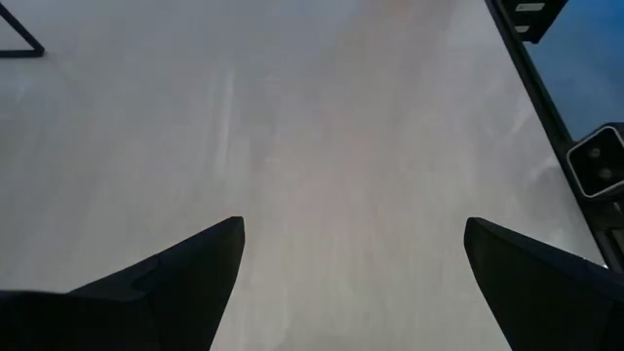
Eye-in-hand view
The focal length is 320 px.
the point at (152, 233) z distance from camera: 24.6 cm.
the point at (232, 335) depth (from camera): 21.0 cm.
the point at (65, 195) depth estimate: 26.3 cm.
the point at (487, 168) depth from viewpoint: 27.1 cm.
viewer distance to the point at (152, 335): 6.2 cm.
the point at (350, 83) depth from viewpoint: 32.2 cm.
